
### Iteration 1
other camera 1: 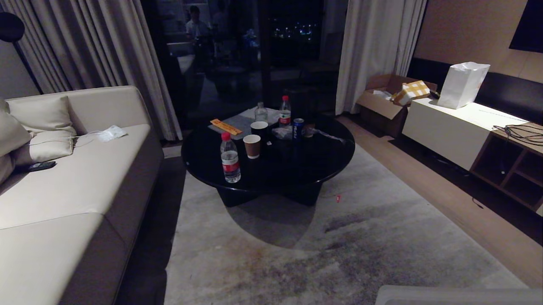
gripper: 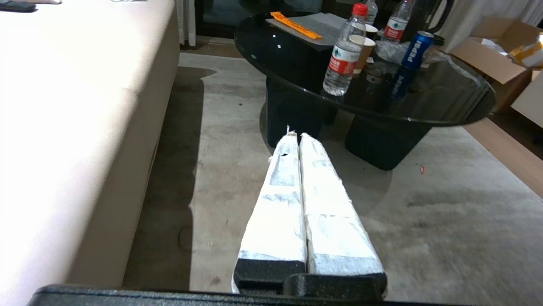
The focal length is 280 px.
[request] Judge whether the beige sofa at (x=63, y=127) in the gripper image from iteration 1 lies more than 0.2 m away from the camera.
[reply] Yes.

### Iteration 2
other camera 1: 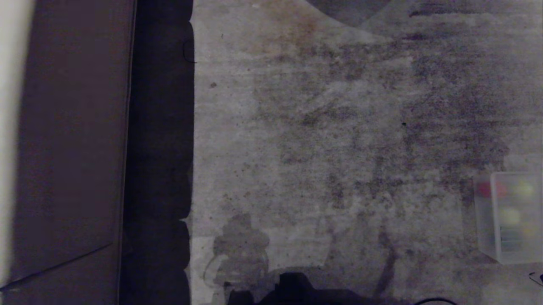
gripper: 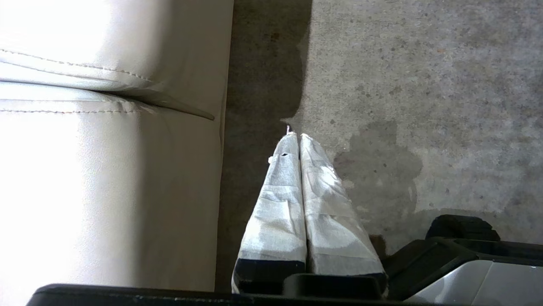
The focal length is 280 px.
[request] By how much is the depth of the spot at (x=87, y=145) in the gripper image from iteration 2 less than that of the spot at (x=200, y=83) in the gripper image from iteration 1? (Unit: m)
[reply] 1.345

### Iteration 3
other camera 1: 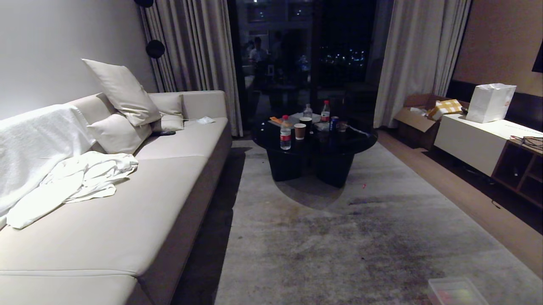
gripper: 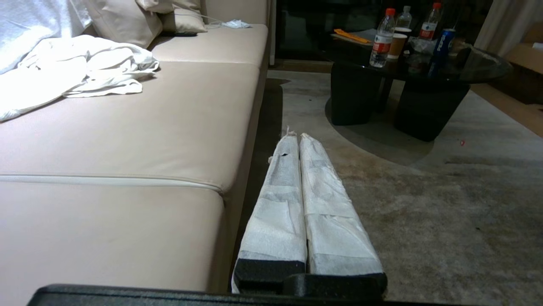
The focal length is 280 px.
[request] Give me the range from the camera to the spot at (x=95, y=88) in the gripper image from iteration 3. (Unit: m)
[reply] 0.790
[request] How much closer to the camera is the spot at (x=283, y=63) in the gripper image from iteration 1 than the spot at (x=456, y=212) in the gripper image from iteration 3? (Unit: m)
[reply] 0.242
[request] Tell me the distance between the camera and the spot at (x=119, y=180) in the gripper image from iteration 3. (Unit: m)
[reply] 0.507
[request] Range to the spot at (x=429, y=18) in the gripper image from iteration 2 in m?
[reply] 0.547
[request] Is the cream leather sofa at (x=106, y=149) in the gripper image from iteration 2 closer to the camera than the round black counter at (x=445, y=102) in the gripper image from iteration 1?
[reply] Yes.
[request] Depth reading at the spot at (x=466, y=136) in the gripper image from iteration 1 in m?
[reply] 1.552
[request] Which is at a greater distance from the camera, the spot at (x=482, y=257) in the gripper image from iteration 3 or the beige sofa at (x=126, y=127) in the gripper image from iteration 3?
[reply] spot at (x=482, y=257) in the gripper image from iteration 3
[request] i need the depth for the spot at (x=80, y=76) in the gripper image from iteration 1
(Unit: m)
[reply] 0.613
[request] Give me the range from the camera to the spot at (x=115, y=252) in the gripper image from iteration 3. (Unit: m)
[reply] 0.367
